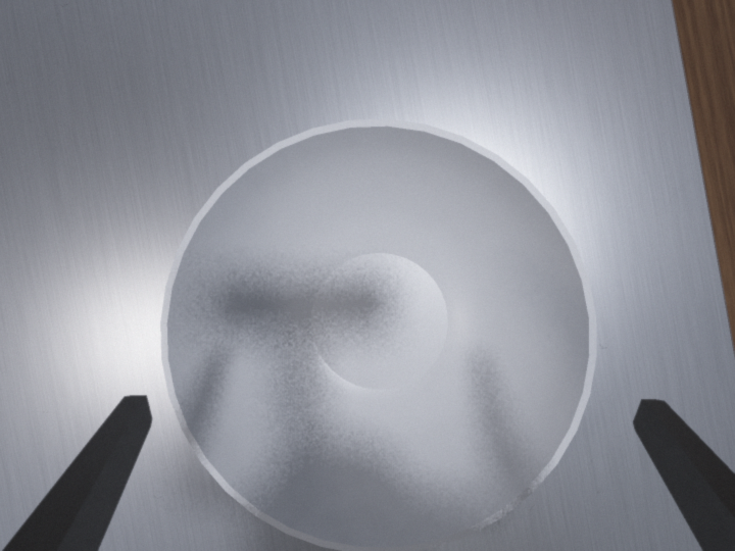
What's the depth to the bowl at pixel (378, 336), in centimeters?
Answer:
Roughly 28.4cm from the viewpoint.
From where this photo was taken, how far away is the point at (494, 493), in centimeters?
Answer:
About 22.8cm.
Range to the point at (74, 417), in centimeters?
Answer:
Roughly 30.0cm.
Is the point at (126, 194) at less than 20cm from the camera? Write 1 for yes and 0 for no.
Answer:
0
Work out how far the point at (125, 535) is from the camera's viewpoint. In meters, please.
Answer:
Maybe 0.300m.
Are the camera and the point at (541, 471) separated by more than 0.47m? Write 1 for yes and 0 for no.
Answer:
0
